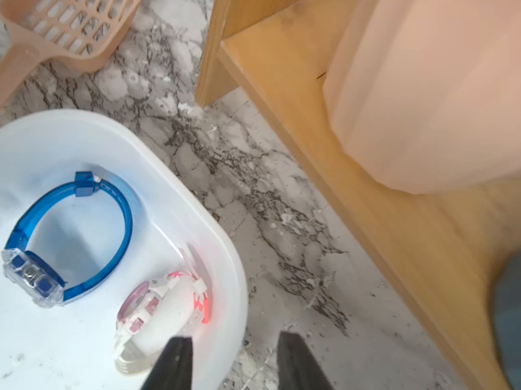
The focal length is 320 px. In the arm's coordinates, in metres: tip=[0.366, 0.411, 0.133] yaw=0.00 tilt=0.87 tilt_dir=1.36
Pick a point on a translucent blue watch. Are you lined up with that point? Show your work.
Translucent blue watch: at (28, 271)
Spot straight below the gripper: (178, 332)
Error right in the image ~ -0.086 m
Error up in the image ~ 0.030 m
Image right, in the arm's axes = (cos(yaw), sin(yaw)) = (cos(0.00), sin(0.00)) = (1.000, 0.000)
Image up, in the arm's axes = (-sin(yaw), cos(yaw)) = (0.000, 1.000)
Move = error right * image right + error up * image up = -0.086 * (1.000, 0.000) + 0.030 * (0.000, 1.000) = (-0.086, 0.030) m
Target = tip + move = (0.366, 0.411) + (-0.086, 0.030) = (0.280, 0.441) m
Length of the move = sqrt((-0.086)**2 + 0.030**2) = 0.091 m
Lined up (within 0.02 m)? 0.091 >= 0.02, so no
